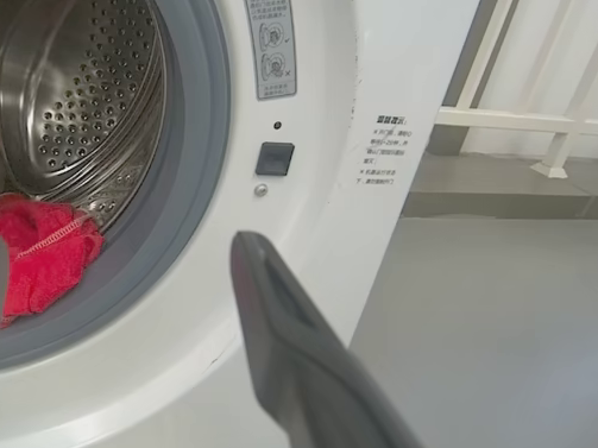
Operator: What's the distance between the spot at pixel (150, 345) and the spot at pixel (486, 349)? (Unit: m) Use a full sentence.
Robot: As the crow flies, the spot at pixel (150, 345) to the spot at pixel (486, 349) is 0.88 m.
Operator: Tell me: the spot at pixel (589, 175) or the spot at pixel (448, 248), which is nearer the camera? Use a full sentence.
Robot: Out of the spot at pixel (589, 175) and the spot at pixel (448, 248), closest to the camera is the spot at pixel (448, 248).
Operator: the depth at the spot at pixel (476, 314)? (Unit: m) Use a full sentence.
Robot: Seen from the camera, the spot at pixel (476, 314) lies at a depth of 1.28 m.
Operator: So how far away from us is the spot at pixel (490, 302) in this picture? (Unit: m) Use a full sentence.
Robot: Along the camera's viewing axis, the spot at pixel (490, 302) is 1.33 m out.
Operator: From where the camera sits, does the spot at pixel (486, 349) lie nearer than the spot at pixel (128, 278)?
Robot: No
